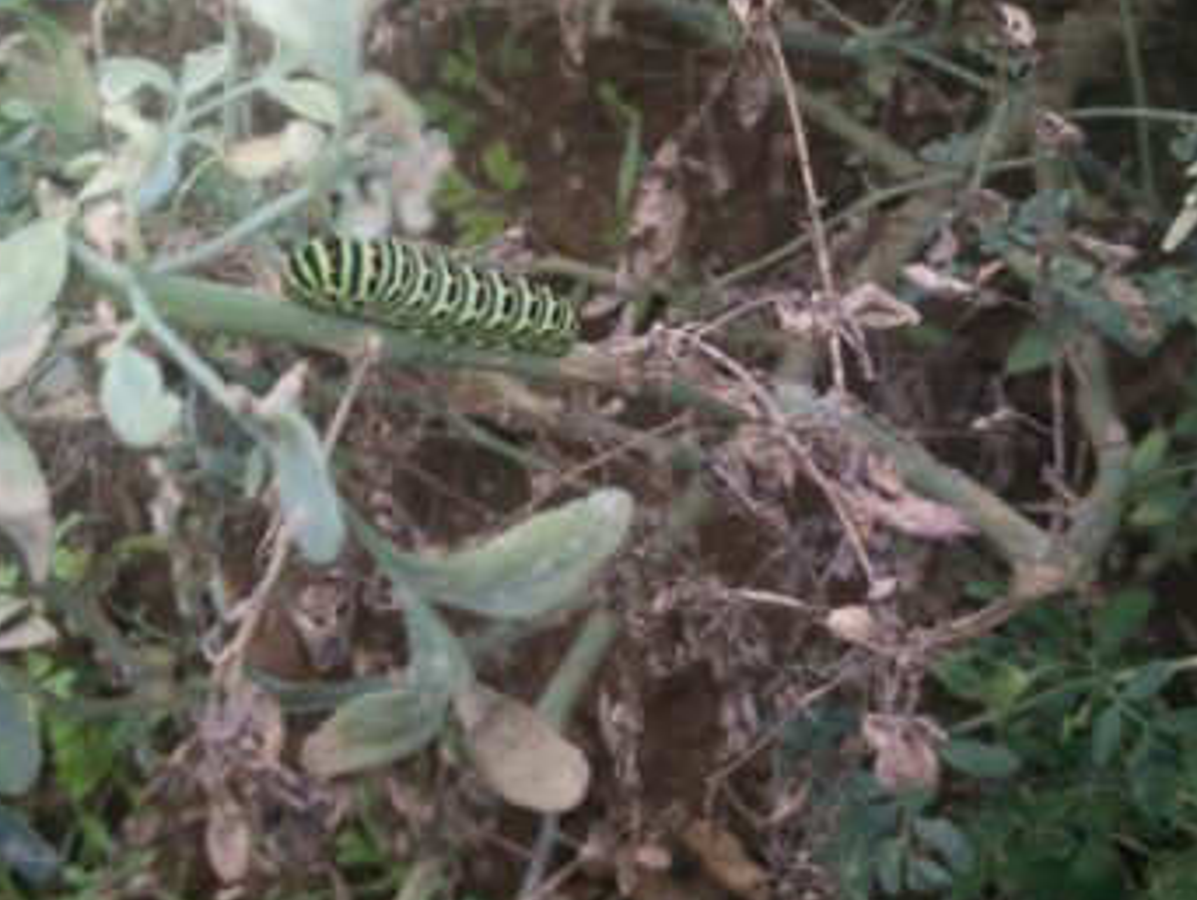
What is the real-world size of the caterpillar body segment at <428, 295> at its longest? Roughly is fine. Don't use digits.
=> four centimetres
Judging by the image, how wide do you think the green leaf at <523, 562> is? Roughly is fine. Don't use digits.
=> one centimetre
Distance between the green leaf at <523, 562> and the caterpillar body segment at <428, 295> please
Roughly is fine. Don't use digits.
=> ten centimetres
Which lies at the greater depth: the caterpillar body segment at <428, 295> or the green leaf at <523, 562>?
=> the caterpillar body segment
